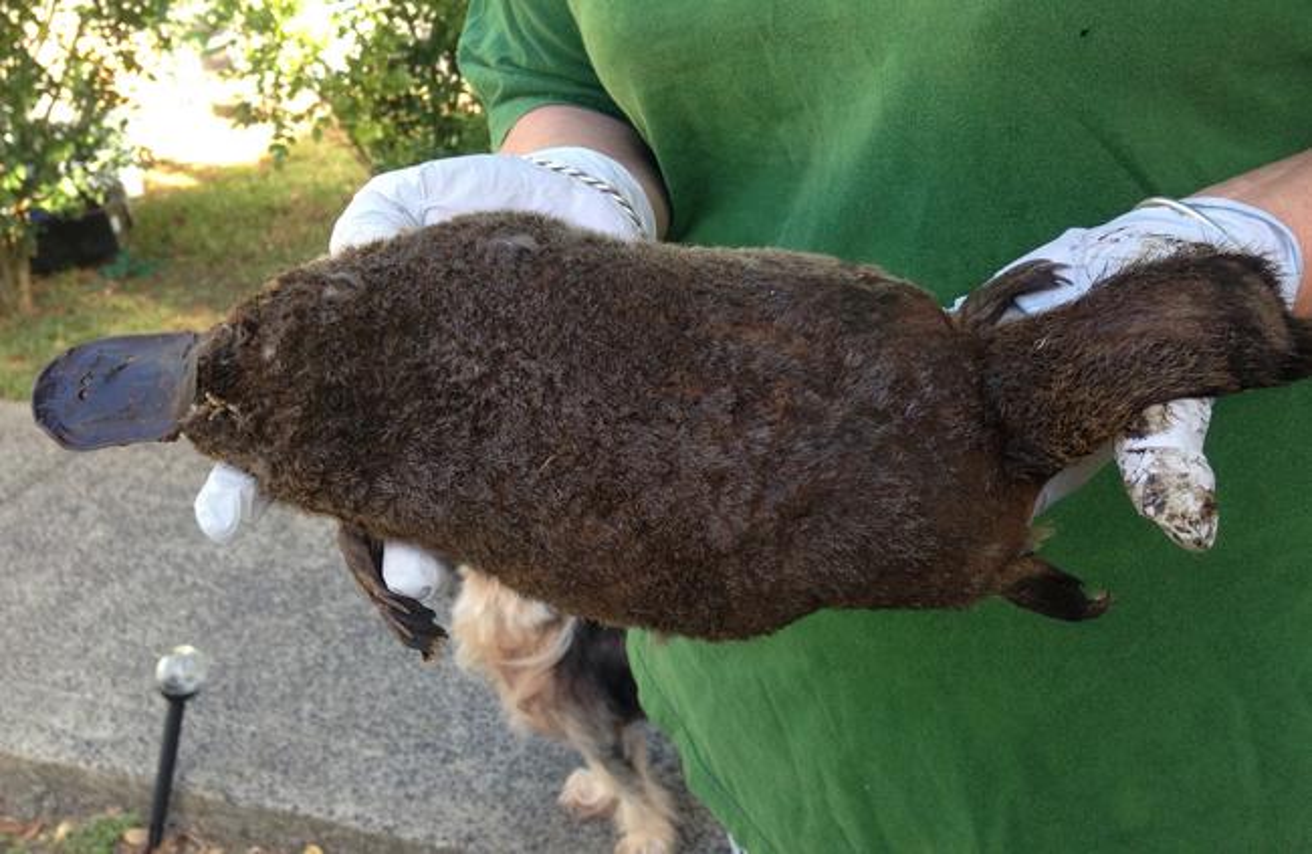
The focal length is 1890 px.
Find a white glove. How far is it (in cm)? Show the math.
Pixel: (430, 204)
Edge pixels: (229, 540), (552, 148)
Apparent span = sqrt((552 - 229)^2 + (540 - 148)^2) = 508 px
Actual span: about 19.5 cm
Depth = focal length * actual span / apparent span = 1890 * 19.5 / 508 = 72.5 cm
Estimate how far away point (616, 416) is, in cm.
59.7
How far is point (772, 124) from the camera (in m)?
0.752
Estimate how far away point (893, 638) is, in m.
0.746
